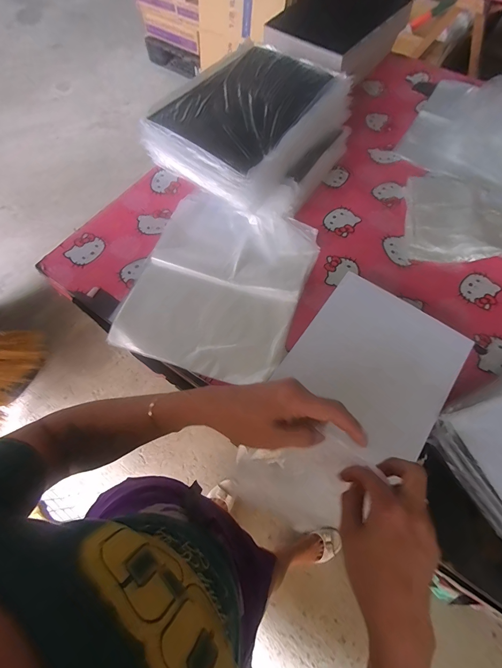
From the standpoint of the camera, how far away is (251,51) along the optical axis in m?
0.810

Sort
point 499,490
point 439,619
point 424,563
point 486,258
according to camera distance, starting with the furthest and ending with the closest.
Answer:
point 439,619
point 486,258
point 499,490
point 424,563

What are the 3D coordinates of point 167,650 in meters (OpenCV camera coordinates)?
(-0.056, 0.211, 0.212)

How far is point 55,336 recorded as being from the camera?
1562 mm

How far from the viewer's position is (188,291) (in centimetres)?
64.1

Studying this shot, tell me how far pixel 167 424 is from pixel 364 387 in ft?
1.164

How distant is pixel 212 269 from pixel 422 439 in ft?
1.614

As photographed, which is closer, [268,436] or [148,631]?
[148,631]

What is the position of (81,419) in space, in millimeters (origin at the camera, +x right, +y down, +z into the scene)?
(-186, 94, 349)

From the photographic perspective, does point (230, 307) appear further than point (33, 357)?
No

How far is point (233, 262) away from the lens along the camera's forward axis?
2.214 feet

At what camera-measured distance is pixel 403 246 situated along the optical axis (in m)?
0.704

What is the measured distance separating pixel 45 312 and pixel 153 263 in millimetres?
1208

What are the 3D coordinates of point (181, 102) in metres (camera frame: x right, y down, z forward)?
(-0.153, -0.509, 0.700)

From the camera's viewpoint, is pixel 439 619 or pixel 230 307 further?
pixel 439 619

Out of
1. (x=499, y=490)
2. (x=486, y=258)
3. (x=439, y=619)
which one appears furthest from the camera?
(x=439, y=619)

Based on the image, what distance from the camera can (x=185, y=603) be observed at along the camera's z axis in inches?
9.87

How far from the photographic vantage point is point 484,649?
1118mm

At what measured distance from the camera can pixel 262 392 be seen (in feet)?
0.968

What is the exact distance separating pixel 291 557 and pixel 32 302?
1610mm

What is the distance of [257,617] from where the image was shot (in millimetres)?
535

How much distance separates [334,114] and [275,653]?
166.0cm

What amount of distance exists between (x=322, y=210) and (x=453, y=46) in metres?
2.155
